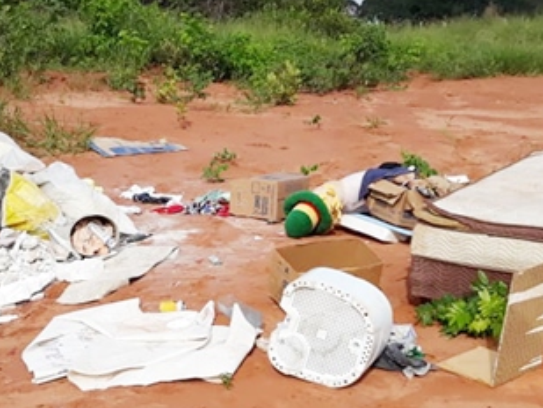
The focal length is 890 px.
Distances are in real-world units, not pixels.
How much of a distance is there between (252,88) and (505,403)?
26.9 feet

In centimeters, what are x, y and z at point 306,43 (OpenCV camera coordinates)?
(49, -229, 1295)

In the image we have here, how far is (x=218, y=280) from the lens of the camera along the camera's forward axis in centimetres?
466

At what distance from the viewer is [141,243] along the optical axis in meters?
5.19

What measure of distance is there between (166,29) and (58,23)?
143cm

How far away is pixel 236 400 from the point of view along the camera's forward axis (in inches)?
135

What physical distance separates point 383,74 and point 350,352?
31.1ft

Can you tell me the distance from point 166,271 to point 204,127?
14.0ft

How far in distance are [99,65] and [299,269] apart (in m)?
7.44

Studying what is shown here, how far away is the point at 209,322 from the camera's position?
156 inches

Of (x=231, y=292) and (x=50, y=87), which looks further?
(x=50, y=87)

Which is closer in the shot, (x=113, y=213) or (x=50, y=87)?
(x=113, y=213)

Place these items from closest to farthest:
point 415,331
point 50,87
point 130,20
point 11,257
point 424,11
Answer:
point 415,331 → point 11,257 → point 50,87 → point 130,20 → point 424,11

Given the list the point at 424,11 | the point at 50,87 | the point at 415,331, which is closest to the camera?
the point at 415,331

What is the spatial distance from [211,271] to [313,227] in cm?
80

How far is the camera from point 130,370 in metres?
3.62

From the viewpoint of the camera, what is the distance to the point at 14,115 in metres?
7.83

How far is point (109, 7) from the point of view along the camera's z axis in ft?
39.4

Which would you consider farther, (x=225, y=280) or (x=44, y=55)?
(x=44, y=55)

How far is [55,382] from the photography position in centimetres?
362

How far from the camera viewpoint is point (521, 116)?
400 inches

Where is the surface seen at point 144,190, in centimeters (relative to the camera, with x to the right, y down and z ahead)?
(-89, -9, 621)

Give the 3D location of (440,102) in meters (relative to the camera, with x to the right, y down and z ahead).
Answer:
(2.07, -1.23, 11.17)
